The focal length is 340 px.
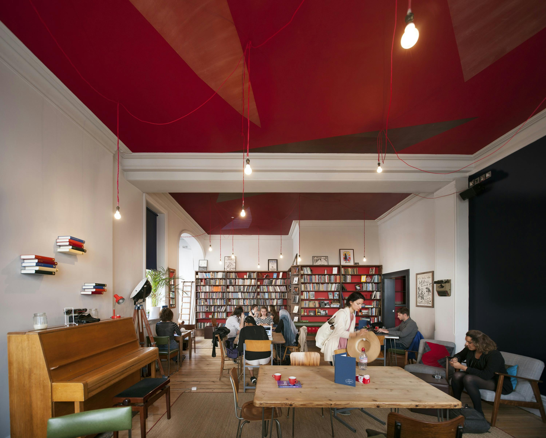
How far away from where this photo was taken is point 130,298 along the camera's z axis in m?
5.82

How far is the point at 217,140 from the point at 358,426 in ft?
13.6

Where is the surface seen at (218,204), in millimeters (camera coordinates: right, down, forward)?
(-1446, -374, 9031)

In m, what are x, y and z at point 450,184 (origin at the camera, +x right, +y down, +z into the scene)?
(3.10, -0.59, 5.98)

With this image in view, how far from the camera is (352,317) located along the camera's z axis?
422cm

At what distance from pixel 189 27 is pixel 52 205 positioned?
2373mm

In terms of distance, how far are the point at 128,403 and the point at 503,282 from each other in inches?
197

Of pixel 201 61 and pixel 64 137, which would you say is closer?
pixel 201 61

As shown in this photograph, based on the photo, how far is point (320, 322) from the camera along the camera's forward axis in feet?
33.6

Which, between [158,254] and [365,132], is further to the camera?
[158,254]

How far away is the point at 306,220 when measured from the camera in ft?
35.8

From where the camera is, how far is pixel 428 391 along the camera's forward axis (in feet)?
9.44

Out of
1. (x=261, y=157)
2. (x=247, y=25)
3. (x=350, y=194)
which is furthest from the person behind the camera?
(x=350, y=194)

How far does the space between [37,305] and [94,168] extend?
198cm

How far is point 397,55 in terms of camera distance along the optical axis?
3.24 meters

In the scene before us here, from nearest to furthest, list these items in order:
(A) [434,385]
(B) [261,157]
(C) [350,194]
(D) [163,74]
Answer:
(D) [163,74]
(A) [434,385]
(B) [261,157]
(C) [350,194]

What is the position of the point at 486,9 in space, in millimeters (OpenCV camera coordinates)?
(1739, -1709, 2793)

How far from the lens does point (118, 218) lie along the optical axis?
14.2 ft

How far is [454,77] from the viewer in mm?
3598

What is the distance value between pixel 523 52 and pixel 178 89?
11.4 ft

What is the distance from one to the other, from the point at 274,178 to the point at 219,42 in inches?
114

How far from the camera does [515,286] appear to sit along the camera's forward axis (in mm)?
4629

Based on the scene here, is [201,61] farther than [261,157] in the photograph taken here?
No
